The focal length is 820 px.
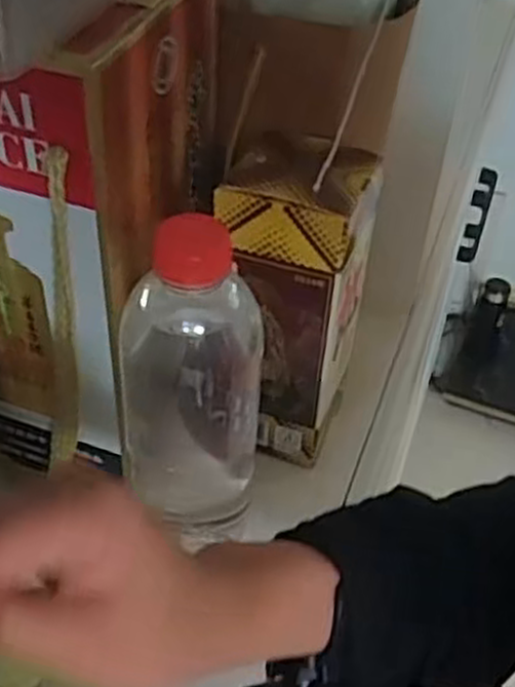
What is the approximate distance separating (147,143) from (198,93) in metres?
0.078

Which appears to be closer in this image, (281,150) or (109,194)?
(109,194)

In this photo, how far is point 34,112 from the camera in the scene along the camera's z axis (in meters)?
0.379

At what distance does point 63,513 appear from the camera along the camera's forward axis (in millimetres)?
241

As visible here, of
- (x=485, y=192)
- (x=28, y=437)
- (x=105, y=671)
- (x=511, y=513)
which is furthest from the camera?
(x=485, y=192)

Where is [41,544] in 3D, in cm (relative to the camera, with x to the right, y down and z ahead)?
(-6.2, 5.8, 23.5)

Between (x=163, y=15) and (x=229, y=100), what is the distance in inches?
4.21

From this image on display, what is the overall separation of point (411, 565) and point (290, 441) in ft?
0.808

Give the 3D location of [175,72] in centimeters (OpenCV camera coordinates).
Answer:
(-4.6, -15.2, 45.6)

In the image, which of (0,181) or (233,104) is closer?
(0,181)

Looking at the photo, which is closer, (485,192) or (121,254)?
(121,254)

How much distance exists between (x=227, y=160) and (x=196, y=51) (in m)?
0.083

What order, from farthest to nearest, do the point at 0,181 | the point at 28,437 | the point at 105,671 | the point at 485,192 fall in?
the point at 485,192 → the point at 28,437 → the point at 0,181 → the point at 105,671

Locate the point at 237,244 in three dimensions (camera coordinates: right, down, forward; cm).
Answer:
(-1.2, -6.0, 50.0)

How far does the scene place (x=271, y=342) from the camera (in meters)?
0.543

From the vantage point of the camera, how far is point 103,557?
24.7cm

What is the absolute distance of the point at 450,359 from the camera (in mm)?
1847

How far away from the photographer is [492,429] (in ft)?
5.703

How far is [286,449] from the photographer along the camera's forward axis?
60.2 centimetres

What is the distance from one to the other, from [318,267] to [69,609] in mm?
293

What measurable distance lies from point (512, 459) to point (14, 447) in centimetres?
134.3

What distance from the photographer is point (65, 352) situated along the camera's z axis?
0.470 metres

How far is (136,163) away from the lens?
1.367 feet
